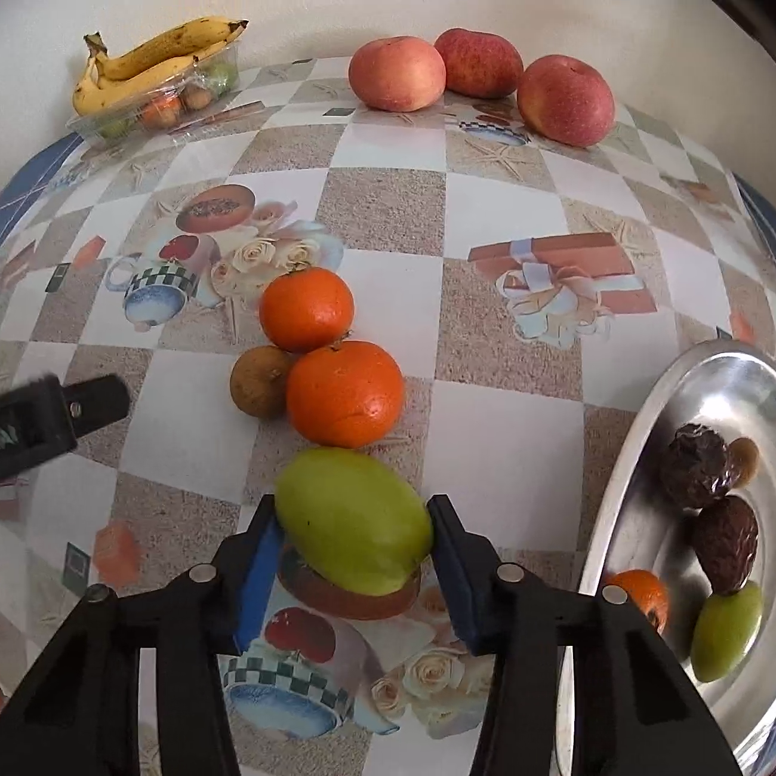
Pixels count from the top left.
How broad is the green mango? [centimeters] -> About 5.2 centimetres
The steel plate @ [628, 478] is how far from the small brown fruit @ [258, 381]? [centimeters] -> About 13.3 centimetres
